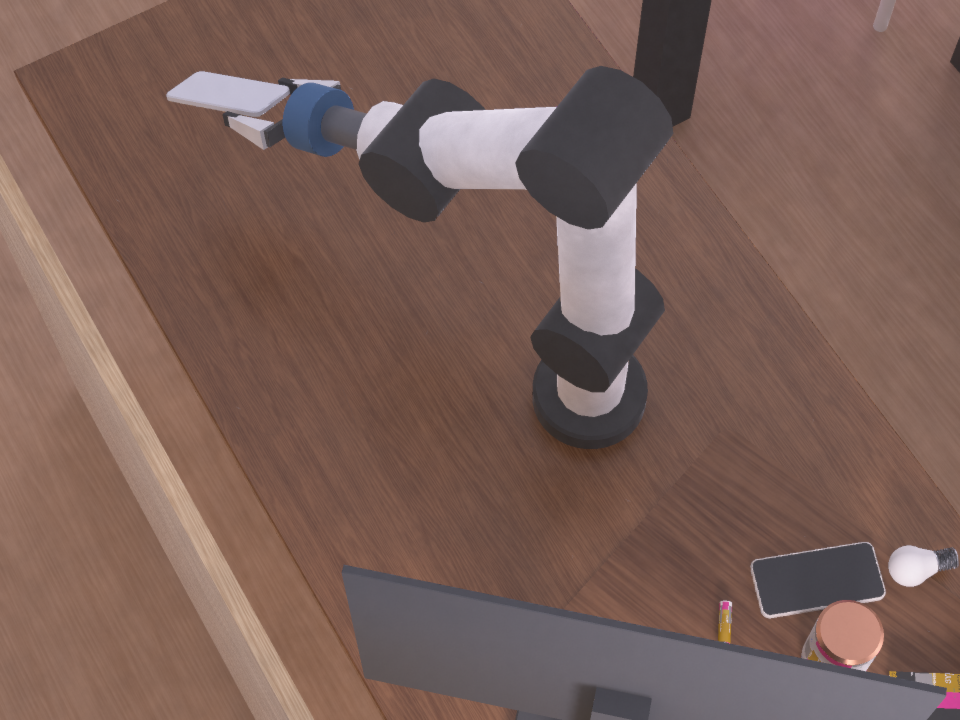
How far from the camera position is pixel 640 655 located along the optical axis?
1.63 m

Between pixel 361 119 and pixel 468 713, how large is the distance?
682mm

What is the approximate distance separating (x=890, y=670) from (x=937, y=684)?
6.0cm

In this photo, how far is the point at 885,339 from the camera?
3.25 m

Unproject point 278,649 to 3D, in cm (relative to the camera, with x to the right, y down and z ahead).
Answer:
(-33.8, 48.6, 299.1)

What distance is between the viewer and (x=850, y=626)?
195.0 cm

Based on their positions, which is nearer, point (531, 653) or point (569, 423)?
point (531, 653)

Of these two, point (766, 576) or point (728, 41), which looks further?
point (728, 41)

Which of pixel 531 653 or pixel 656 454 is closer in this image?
pixel 531 653

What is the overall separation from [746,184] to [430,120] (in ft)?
5.23

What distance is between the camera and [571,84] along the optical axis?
2405 millimetres

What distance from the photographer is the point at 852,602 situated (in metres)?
1.96

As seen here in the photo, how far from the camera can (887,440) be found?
7.120ft

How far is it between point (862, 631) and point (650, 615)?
252 mm

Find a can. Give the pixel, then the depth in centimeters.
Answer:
(845, 636), 194.5 centimeters

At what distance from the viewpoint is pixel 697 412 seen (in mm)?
2188

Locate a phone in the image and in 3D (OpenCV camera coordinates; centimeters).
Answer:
(816,579), at (39.3, 25.7, 208.1)

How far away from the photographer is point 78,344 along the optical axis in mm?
1975

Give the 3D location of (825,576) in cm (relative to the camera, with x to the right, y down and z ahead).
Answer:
(40.4, 25.3, 208.3)
